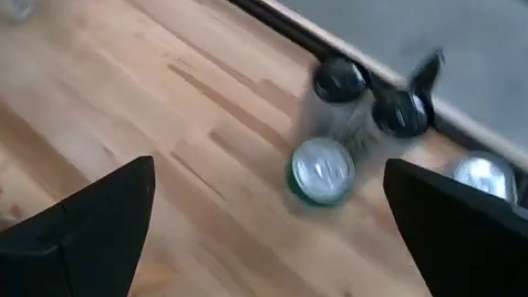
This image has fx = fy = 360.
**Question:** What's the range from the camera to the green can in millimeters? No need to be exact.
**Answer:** 311 millimetres

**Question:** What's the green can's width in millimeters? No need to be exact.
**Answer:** 59 millimetres

